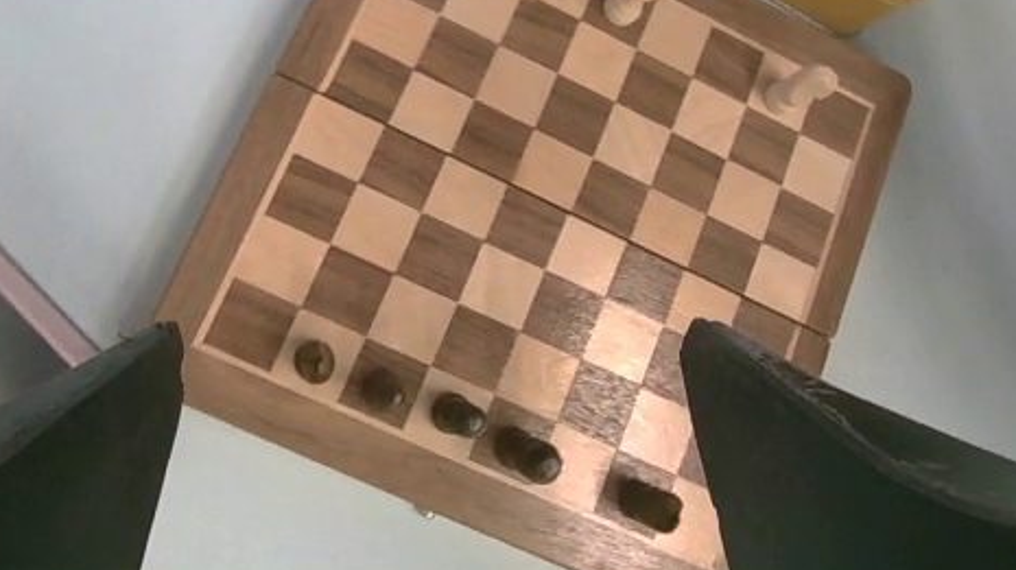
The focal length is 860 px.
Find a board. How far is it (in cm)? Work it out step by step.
Pixel: (481, 258)
Endpoints: (263, 96), (824, 351)
Size in the image = √((824 - 263)² + (351 - 96)²) = 616 px
Actual size ≈ 28.2 cm
Depth = focal length · actual size / size in the image = 860 · 28.2 / 616 = 39.4 cm
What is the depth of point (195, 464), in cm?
36.4
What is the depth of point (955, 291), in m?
0.44
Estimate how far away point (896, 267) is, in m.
0.44
